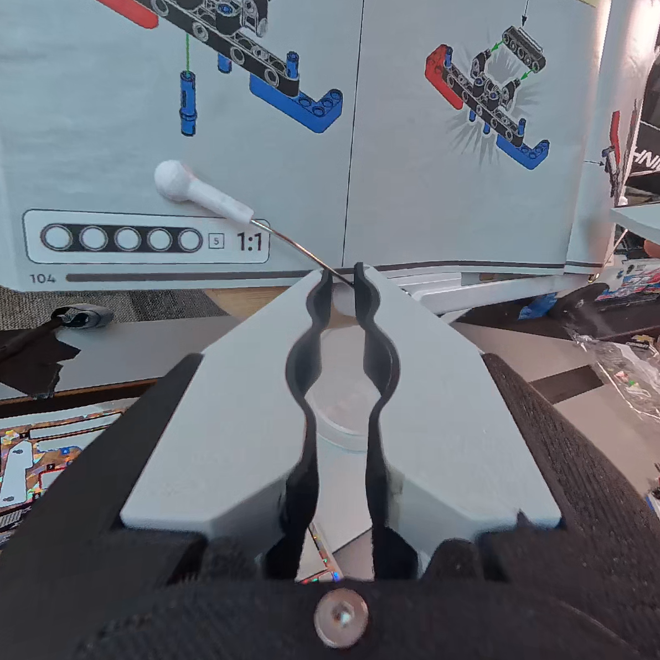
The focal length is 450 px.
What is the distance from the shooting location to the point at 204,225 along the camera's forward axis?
12.6 centimetres

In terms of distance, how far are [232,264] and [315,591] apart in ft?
0.324

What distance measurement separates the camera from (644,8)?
0.227 m

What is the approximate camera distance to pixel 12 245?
110mm

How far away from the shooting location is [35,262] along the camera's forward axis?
113mm

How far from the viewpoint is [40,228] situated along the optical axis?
11.0 cm

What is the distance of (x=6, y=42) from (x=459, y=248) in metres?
0.161

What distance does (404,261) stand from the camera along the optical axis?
0.175 metres

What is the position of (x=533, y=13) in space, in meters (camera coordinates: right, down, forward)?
(0.084, -0.131, 0.176)

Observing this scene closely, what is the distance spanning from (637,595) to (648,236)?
0.668 ft

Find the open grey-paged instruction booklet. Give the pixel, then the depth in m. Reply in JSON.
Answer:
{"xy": [169, 40], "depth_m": 0.109}

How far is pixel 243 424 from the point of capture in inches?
3.17

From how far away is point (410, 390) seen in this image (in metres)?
0.087

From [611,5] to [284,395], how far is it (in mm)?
262

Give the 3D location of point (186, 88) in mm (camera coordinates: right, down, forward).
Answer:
(-37, -63, 114)
